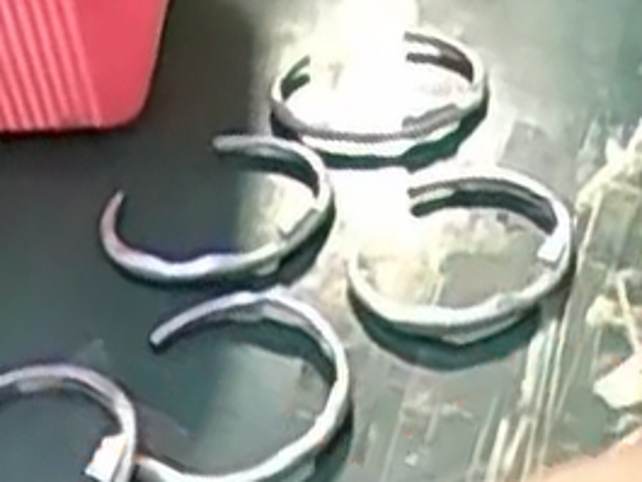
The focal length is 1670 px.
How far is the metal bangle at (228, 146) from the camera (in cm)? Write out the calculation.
Edges: (118, 270), (322, 159)
Real size ≈ 6.5 cm
Apparent size = √((322 − 118)² + (270 − 159)²) = 232 px
Depth = focal length × real size ÷ apparent size = 1670 × 6.5 ÷ 232 = 46.8 cm
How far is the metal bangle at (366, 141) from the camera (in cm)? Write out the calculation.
Edges: (272, 124), (484, 68)
Real size ≈ 6.8 cm
Apparent size = √((484 − 272)² + (124 − 68)²) = 219 px
Depth = focal length × real size ÷ apparent size = 1670 × 6.8 ÷ 219 = 51.9 cm
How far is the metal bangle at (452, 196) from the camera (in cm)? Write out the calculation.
Edges: (350, 260), (574, 260)
Real size ≈ 6.0 cm
Apparent size = 574 − 350 = 224 px
Depth = focal length × real size ÷ apparent size = 1670 × 6.0 ÷ 224 = 44.7 cm
